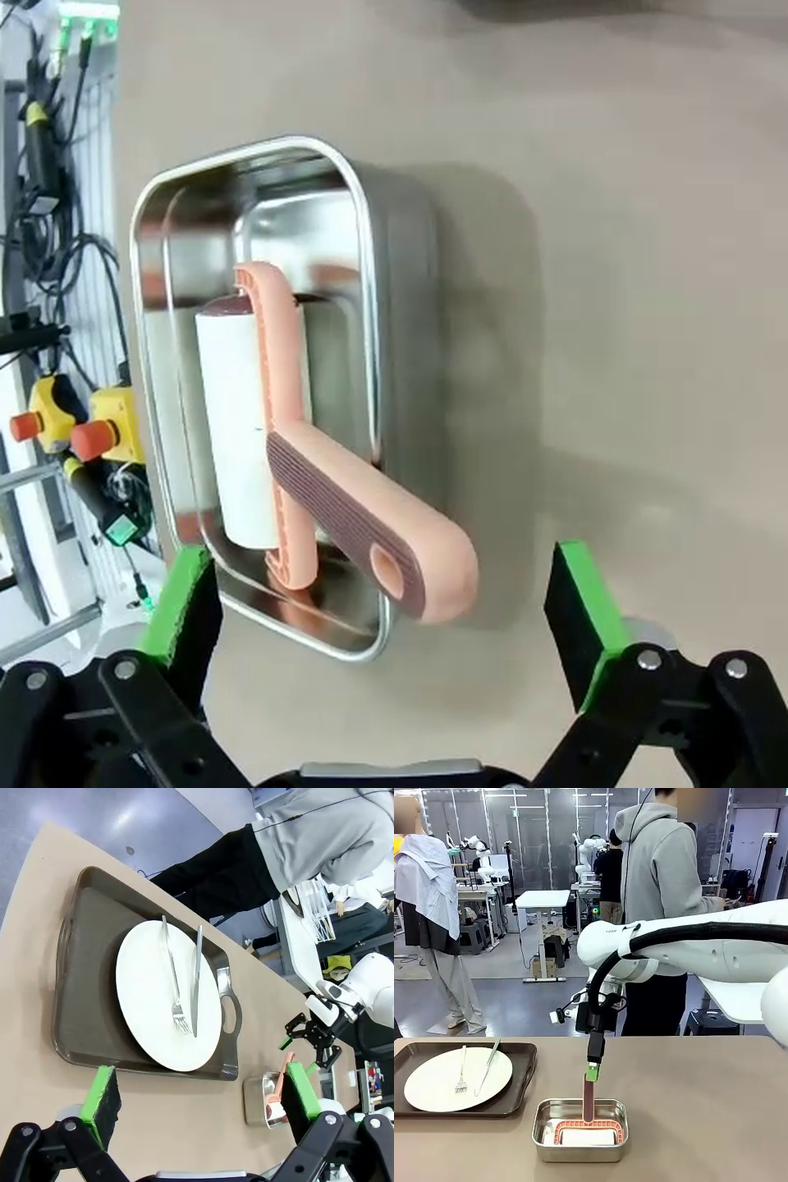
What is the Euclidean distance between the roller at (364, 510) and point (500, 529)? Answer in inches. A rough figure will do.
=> The distance is about 4 inches.
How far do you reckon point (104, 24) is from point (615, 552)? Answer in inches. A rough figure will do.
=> They're about 26 inches apart.
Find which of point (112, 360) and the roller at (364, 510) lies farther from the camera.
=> Farther: point (112, 360)
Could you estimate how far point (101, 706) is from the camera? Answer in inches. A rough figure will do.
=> It's roughly 3 inches from the lens.
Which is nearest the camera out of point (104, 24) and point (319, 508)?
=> Should be point (319, 508).
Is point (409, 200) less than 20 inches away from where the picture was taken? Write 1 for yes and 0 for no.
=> 1
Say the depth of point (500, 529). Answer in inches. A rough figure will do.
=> That's 9 inches.
